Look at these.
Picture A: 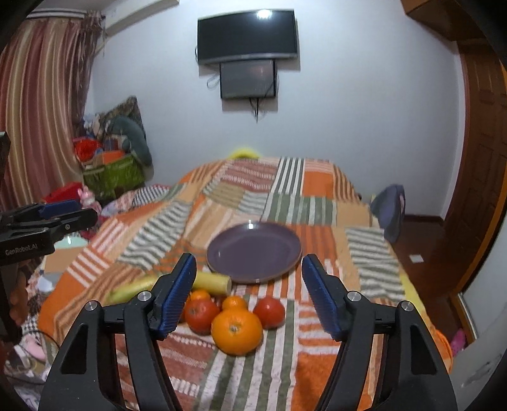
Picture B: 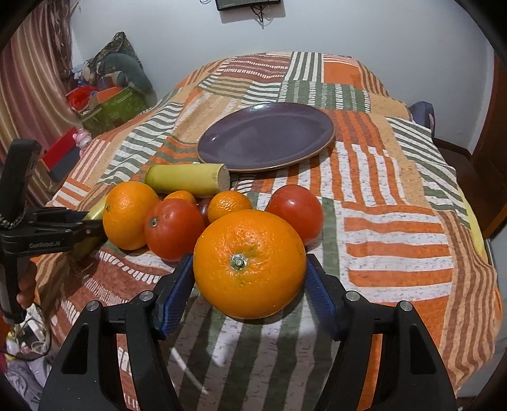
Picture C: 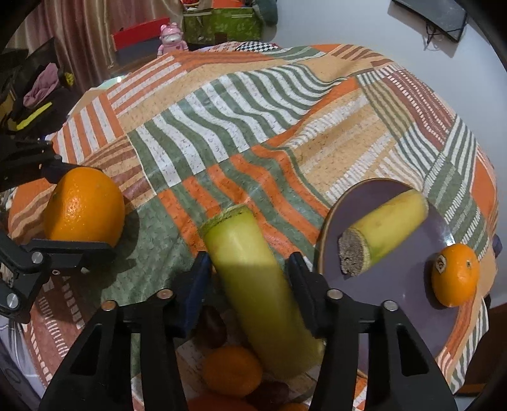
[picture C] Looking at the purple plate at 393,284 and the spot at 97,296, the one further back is the purple plate at 393,284.
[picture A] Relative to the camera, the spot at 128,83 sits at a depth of 50 in.
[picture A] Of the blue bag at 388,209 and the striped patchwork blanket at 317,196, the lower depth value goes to the striped patchwork blanket.
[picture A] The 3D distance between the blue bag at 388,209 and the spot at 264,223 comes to 48 in.
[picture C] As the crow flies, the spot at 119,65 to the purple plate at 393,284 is 43 in.
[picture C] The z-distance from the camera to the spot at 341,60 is 11 in.
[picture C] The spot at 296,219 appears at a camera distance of 6 in.
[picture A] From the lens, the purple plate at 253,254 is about 15 in away.
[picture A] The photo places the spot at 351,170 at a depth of 54 in.
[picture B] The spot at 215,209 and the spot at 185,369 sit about 5 in from each other.
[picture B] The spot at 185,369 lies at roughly 3 in from the camera.
